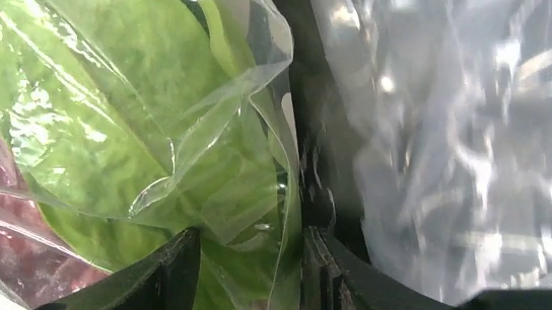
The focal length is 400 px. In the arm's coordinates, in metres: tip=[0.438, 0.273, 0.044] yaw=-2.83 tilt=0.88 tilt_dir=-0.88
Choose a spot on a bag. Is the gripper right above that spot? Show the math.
Bag: pixel (117, 79)
Spot straight below the gripper: (265, 228)
Gap right in the picture ≈ -0.059 m
Gap up in the picture ≈ 0.060 m
Picture right, in the arm's axes = (cos(yaw), sin(yaw)) = (cos(-2.83), sin(-2.83)) = (-0.952, -0.307)
Picture up, in the arm's axes = (-sin(yaw), cos(yaw)) = (0.307, -0.952)
Move = gap right · picture right + gap up · picture up = -0.059 · (-0.952, -0.307) + 0.060 · (0.307, -0.952) = (0.075, -0.039) m
Goal = tip + move = (0.438, 0.273) + (0.075, -0.039) = (0.513, 0.234) m
Length of the move = √(0.075² + (-0.039)²) = 0.085 m
Lined up (within 0.02 m)? 0.085 ≥ 0.02, so no
